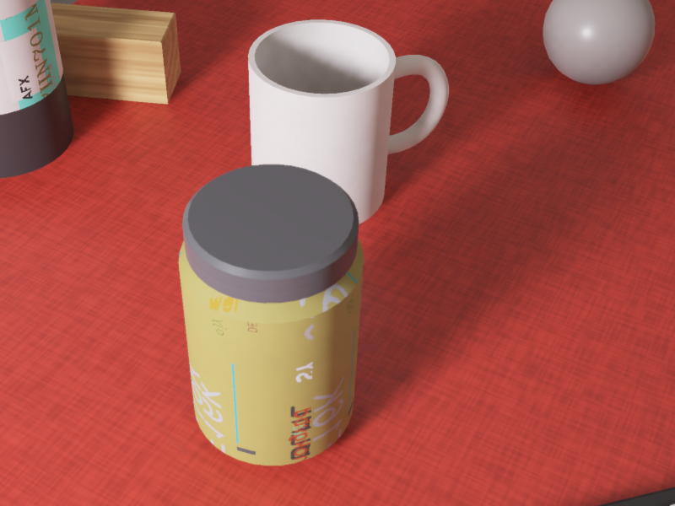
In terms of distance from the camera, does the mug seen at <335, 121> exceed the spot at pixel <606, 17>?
No
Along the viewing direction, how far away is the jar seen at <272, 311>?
About 12.7 inches
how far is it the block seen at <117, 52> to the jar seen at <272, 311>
About 11.2 inches
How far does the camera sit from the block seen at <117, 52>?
About 21.6 inches
